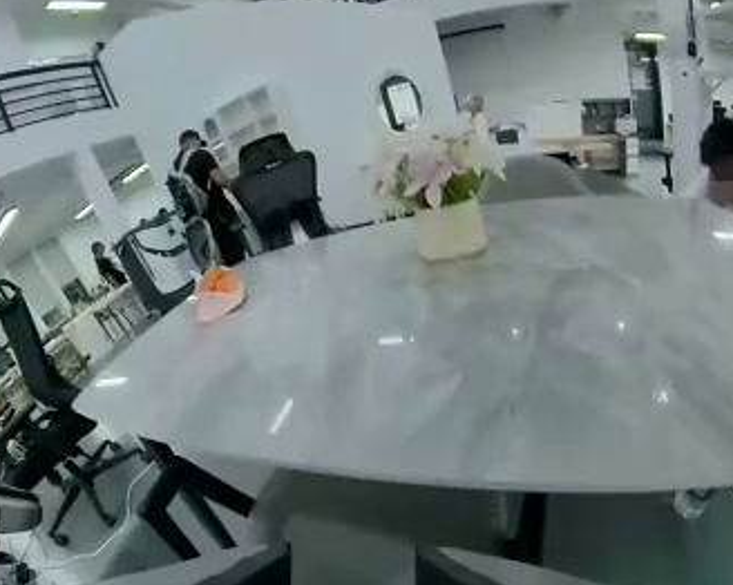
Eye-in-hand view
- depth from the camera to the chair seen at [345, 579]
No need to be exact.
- Depth: 34 cm.
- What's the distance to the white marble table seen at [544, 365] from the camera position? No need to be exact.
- The depth is 25 cm.
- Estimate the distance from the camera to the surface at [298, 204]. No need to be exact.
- About 208 cm from the camera.
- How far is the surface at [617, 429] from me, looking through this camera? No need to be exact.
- Maybe 17 cm.
